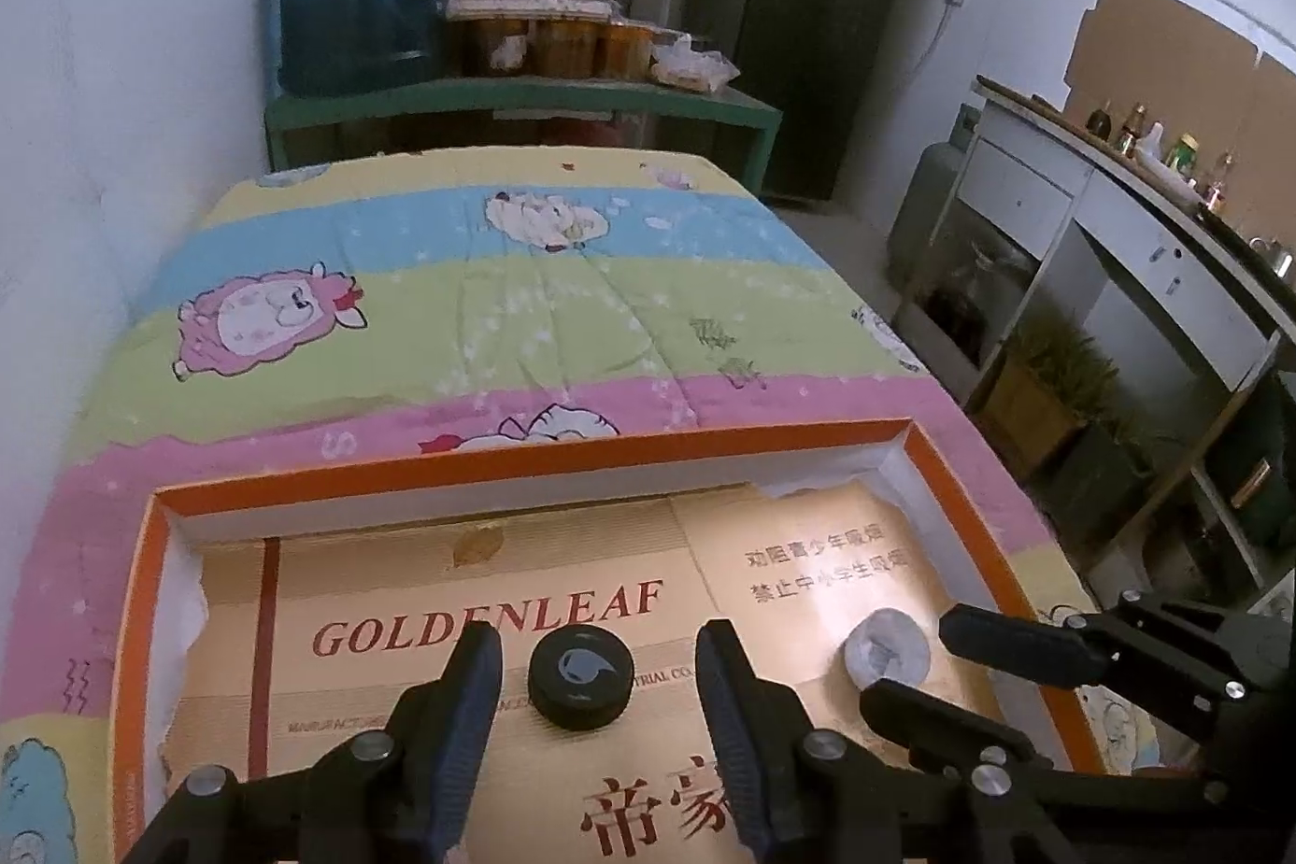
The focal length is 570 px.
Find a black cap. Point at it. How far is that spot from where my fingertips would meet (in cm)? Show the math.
Where the fingertips would meet: pixel (600, 634), depth ~ 13.1 cm
Black cap: pixel (580, 675), depth ~ 15.0 cm
Forward = object depth - fingertip depth = 15.0 - 13.1 = 1.9 cm
Right of the fingertips ~ -0.5 cm
Down from the fingertips ~ 1.7 cm
Straight-line distance = sqrt(forward**2 + right**2 + down**2) = sqrt(1.9**2 + (-0.5)**2 + 1.7**2) = 2.6 cm
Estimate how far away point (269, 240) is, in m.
0.33
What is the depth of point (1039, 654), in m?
0.13
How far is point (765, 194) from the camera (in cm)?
187.0
